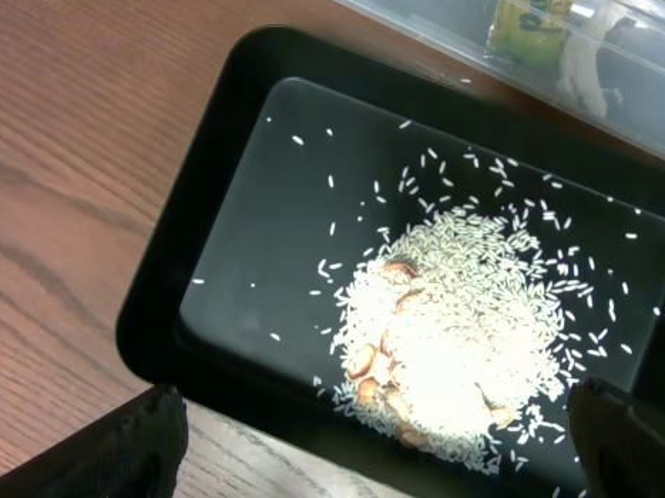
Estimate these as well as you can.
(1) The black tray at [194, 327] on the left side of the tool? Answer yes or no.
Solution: Yes
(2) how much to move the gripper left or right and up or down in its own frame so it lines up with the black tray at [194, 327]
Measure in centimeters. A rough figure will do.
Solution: Left by 10cm and down by 9cm
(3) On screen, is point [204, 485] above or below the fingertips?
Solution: Below
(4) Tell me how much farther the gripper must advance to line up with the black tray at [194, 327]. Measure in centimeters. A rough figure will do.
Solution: 14cm
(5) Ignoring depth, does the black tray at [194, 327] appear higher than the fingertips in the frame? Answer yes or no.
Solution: Yes
